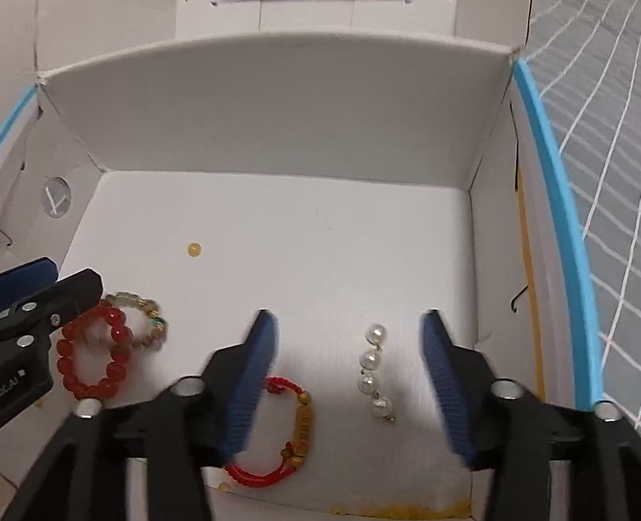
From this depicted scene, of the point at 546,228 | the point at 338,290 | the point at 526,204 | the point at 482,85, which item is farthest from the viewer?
the point at 338,290

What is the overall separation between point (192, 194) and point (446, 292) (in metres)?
0.200

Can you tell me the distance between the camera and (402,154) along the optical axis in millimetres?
222

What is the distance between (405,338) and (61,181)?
295 mm

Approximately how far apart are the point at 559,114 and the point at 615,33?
44.0 cm

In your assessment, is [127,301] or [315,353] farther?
[127,301]

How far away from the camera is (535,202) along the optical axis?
12.0 centimetres

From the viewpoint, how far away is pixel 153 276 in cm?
23.6

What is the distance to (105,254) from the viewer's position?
0.819 feet

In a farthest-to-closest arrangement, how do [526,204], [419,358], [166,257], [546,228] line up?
1. [166,257]
2. [419,358]
3. [526,204]
4. [546,228]

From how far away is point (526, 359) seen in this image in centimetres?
12.0

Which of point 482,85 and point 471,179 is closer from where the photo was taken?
point 482,85

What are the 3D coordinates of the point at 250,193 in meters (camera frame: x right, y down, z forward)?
(-0.053, -0.049, 0.259)

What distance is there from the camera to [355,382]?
0.635 ft

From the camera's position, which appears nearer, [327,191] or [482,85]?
[482,85]

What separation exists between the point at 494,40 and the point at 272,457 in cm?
28.6

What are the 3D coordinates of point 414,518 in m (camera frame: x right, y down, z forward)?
(0.047, 0.144, 0.154)

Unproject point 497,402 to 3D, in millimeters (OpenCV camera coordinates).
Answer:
(39, 33, 70)

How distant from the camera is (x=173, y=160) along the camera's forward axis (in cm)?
26.4

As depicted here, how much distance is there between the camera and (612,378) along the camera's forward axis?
16.6cm

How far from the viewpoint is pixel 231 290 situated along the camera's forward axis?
226mm

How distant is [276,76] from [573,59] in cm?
46.9

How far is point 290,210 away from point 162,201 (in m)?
0.109
